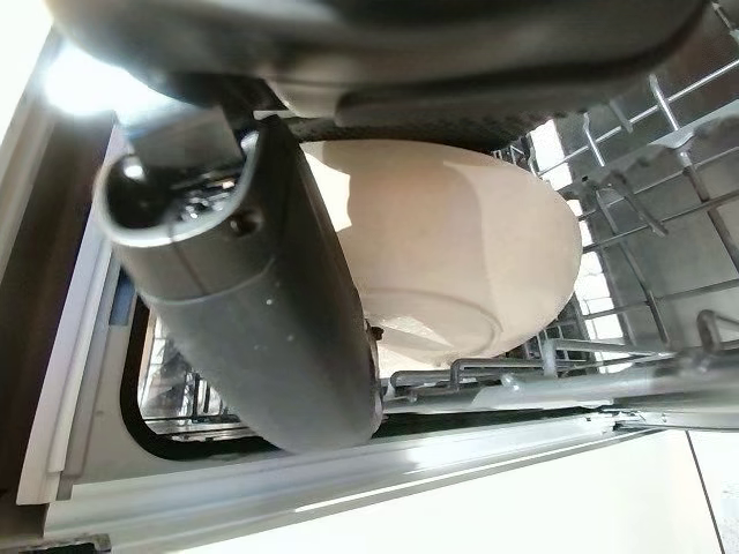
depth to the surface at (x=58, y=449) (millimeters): 125
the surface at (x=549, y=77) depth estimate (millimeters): 49
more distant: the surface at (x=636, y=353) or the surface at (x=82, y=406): surface at (x=636, y=353)
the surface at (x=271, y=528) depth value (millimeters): 170
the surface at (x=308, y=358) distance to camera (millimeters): 68
